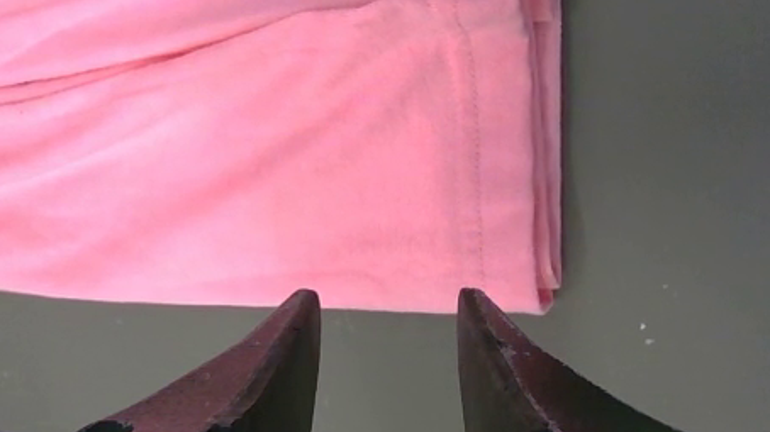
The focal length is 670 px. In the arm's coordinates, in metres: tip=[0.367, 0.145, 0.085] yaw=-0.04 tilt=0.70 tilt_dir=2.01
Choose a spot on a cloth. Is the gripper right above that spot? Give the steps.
Cloth: pixel (202, 49)
Where the gripper would land: (464, 223)
Gap right in the picture ~ -0.091 m
Gap up in the picture ~ 0.050 m
Picture right, in the arm's axes = (cos(yaw), sin(yaw)) = (cos(-0.04), sin(-0.04)) = (0.999, -0.040)
Picture up, in the arm's axes = (-sin(yaw), cos(yaw)) = (0.040, 0.999)
Move = gap right * picture right + gap up * picture up = -0.091 * (0.999, -0.040) + 0.050 * (0.040, 0.999) = (-0.089, 0.054) m
New position = tip + move = (0.367, 0.145) + (-0.089, 0.054) = (0.278, 0.199) m
Length of the move = sqrt((-0.089)**2 + 0.054**2) = 0.104 m
Lined up (within 0.02 m)? 0.104 >= 0.02, so no
